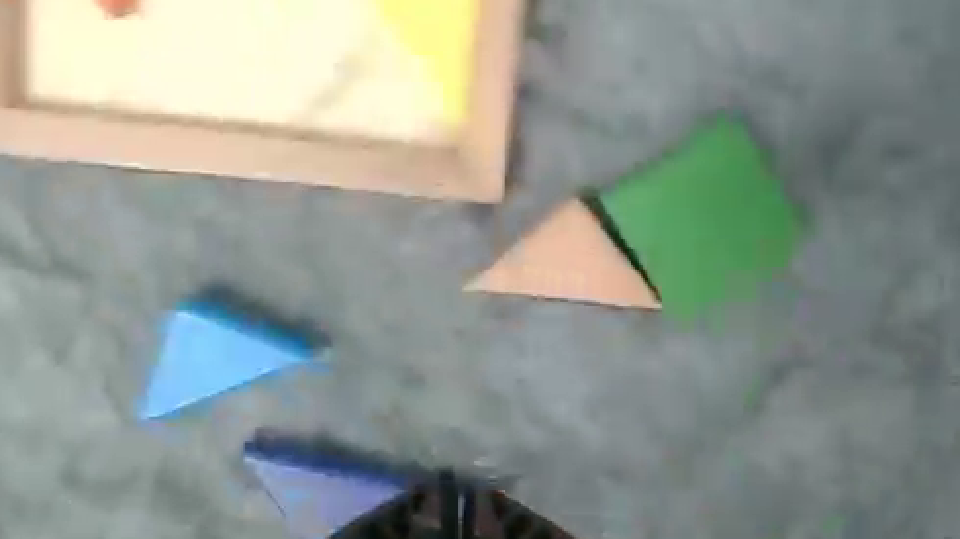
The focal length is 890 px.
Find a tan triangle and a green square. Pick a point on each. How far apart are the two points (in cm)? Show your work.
Tan triangle: at (565, 261), depth ≈ 20.9 cm
Green square: at (702, 216), depth ≈ 20.4 cm
Gap across the image ≈ 3.3 cm
Depth gap = 20.9 - 20.4 = 0.5 cm
Total distance = √(gap across the image² + depth gap²) = √(3.3² + 0.5²) = 3.3 cm
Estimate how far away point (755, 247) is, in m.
0.206
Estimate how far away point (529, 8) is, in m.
0.201
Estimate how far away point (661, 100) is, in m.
0.205
